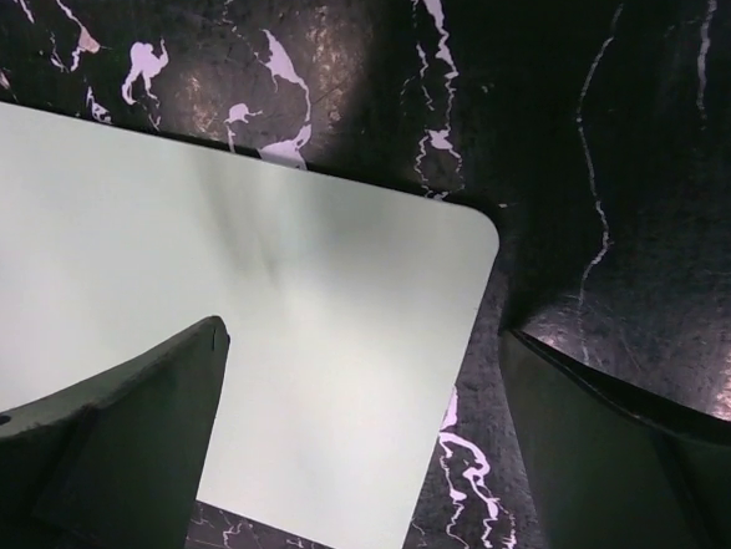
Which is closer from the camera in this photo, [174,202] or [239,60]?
[239,60]

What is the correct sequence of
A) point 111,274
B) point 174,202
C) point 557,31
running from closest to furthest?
point 557,31 → point 174,202 → point 111,274

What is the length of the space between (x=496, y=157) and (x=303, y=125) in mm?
52

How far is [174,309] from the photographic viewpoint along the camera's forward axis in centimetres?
18.9

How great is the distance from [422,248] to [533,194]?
0.03 meters

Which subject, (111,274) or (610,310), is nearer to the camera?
(610,310)

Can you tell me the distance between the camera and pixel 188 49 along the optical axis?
129 millimetres

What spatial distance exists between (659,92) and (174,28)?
118 mm

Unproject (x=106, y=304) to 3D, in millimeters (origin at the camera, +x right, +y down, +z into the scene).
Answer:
(-107, 12, 200)

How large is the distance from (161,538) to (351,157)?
101 millimetres

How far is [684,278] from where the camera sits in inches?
4.93

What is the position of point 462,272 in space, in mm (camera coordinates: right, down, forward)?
(28, -1, 143)

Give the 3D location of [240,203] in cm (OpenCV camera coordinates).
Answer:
(-3.9, -2.2, 15.1)

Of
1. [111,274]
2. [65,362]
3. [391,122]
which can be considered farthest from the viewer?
[65,362]

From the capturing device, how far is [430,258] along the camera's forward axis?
143 mm

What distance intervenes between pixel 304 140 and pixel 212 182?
0.04 m

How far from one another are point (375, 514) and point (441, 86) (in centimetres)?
20.1

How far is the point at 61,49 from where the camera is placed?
0.14 m

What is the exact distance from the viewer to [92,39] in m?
0.14

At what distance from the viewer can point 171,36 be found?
0.13 meters

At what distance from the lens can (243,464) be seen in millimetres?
243

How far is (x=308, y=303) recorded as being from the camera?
0.17m
